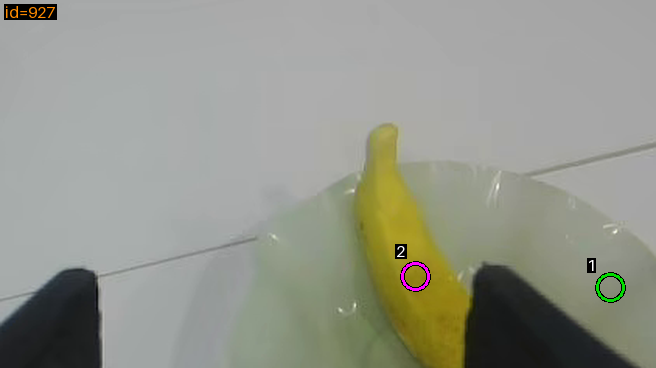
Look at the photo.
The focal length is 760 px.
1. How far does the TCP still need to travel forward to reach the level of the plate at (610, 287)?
~236 mm
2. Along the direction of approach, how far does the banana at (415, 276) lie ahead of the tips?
~240 mm
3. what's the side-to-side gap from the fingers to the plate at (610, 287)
Right by 170 mm
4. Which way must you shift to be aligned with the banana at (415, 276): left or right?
Right
